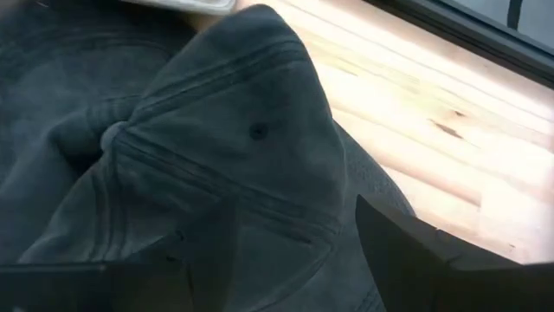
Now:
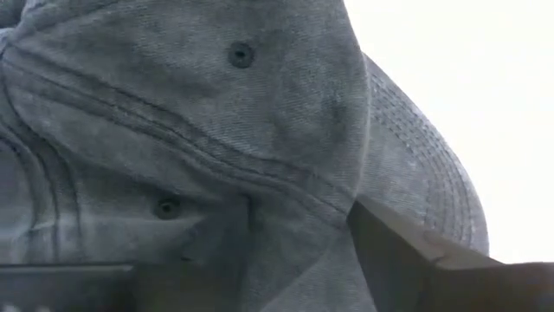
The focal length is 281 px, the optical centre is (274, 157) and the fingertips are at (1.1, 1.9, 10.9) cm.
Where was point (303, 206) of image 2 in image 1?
[310, 233]
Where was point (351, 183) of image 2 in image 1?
[339, 213]
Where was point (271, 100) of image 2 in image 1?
[281, 163]
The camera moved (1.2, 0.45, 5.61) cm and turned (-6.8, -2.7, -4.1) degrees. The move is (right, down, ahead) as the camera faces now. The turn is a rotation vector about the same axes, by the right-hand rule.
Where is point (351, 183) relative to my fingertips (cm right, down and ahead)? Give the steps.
Same point in image 1: (339, 213)
Lens distortion: small
Without the rotation = (339, 213) rotated by (6.8, 2.7, 4.1) degrees = (349, 184)
Disparity in x = 349 - 351 = -2 px, too small to triangulate
Depth by eye ≈ 9.5 cm
Right of the camera = (x - centre x) × depth / focal length = (351 - 274) × 9.5 / 281 = 2.6 cm
Down from the camera = (y - centre y) × depth / focal length = (183 - 157) × 9.5 / 281 = 0.9 cm
From the fingertips = (right, down, depth) - fingertips = (2.6, 0.9, 9.5) - (1.1, 1.9, 10.9) = (1.5, -1.0, -1.4) cm
Between the fingers? maybe
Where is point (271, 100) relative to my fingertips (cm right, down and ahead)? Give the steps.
Same point in image 1: (281, 163)
Lens distortion: small
Without the rotation = (281, 163) rotated by (6.8, 2.7, 4.1) degrees = (295, 131)
Disparity in y = 131 - 100 = 31 px
Pixels from centre = 131 - 157 = -26 px
Depth = (focal length × move down - pixels from centre × move ahead) / disparity = (281 × 0.45 - (-26) × 5.61) / 31 = (126.45 - (-145.86)) / 31 = 272.31 / 31 = 8.8 cm
Right of the camera = (x - centre x) × depth / focal length = (271 - 274) × 8.8 / 281 = -0.1 cm
Down from the camera = (y - centre y) × depth / focal length = (100 - 157) × 8.8 / 281 = -1.8 cm
From the fingertips = (right, down, depth) - fingertips = (-0.1, -1.8, 8.8) - (1.1, 1.9, 10.9) = (-1.2, -3.7, -2.1) cm
Between the fingers? no
